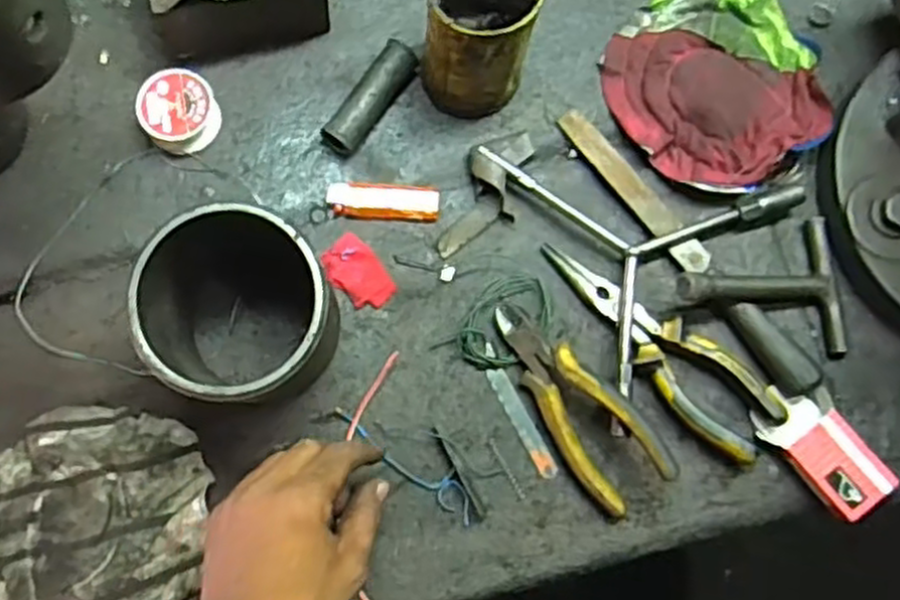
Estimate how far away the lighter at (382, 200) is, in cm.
56.7
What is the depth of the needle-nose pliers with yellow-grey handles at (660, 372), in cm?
54.0
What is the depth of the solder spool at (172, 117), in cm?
56.9
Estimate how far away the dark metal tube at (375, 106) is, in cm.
57.9
